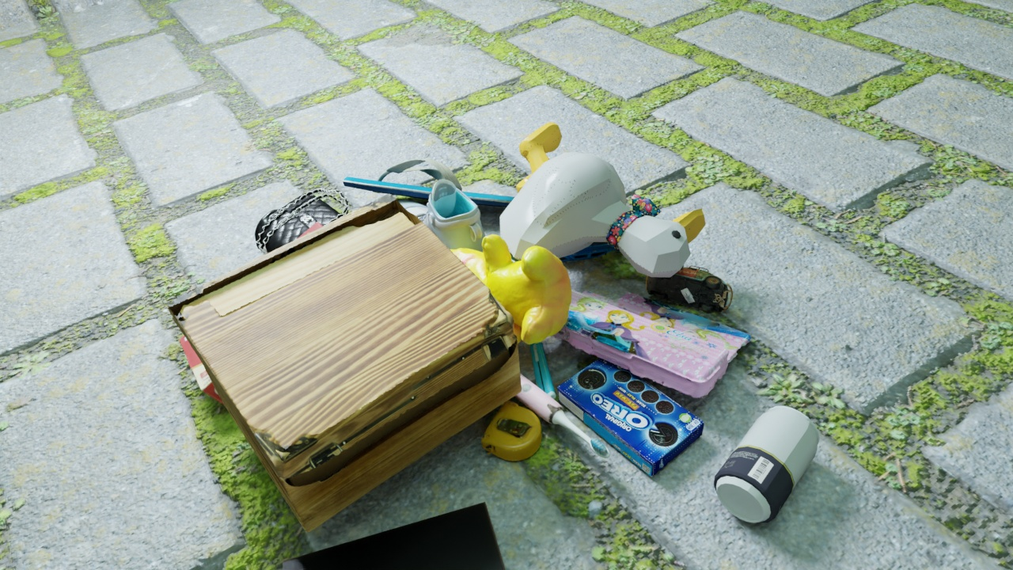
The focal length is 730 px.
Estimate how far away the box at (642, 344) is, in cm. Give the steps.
Edges: (570, 312), (727, 368)
Actual size ~ 20.5 cm
Size in the image = sqrt((727 - 570)**2 + (368 - 312)**2) = 167 px
Distance = focal length * actual size / size in the image = 730 * 20.5 / 167 = 89.6 cm
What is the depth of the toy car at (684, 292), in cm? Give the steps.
Edges: (646, 278), (733, 296)
Actual size ~ 11.6 cm
Size in the image = sqrt((733 - 646)**2 + (296 - 278)**2) = 89 px
Distance = focal length * actual size / size in the image = 730 * 11.6 / 89 = 95.1 cm
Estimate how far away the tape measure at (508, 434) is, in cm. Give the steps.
Edges: (528, 408), (502, 459)
Actual size ~ 6.3 cm
Size in the image = sqrt((528 - 502)**2 + (459 - 408)**2) = 57 px
Distance = focal length * actual size / size in the image = 730 * 6.3 / 57 = 80.7 cm
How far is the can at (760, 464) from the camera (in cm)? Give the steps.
Edges: (799, 411), (733, 515)
Actual size ~ 12.4 cm
Size in the image = sqrt((799 - 733)**2 + (515 - 411)**2) = 123 px
Distance = focal length * actual size / size in the image = 730 * 12.4 / 123 = 73.6 cm
